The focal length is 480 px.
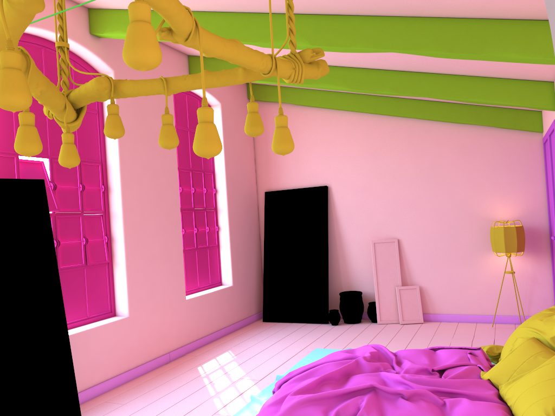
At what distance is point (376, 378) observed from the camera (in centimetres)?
379

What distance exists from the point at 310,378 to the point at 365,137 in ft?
15.1

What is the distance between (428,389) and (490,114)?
468 cm

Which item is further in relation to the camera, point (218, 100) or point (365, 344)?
point (218, 100)

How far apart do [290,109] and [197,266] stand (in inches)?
123

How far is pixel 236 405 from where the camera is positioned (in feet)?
14.7

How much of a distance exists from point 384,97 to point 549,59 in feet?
13.5

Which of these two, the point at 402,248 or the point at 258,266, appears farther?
the point at 258,266

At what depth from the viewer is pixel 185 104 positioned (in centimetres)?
711

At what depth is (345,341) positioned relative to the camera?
21.2 ft

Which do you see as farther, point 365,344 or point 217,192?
point 217,192

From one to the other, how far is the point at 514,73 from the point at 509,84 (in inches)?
8.9

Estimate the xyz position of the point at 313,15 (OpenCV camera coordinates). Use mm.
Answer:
(309, -1694, 4119)

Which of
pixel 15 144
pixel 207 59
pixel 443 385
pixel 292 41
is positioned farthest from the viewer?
pixel 207 59

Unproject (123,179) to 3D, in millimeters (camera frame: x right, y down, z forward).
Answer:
(-1773, -399, 5546)

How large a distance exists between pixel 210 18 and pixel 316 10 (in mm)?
1119

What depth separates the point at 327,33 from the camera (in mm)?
4066

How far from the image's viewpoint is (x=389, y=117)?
7.52 m

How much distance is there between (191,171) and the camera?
7126 mm

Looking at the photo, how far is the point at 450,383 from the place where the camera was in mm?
3509

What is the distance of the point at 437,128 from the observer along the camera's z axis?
7.23 m

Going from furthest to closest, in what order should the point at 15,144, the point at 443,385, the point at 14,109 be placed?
the point at 443,385 → the point at 15,144 → the point at 14,109

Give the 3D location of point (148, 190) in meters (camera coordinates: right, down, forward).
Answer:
(-1.59, -0.28, 5.92)
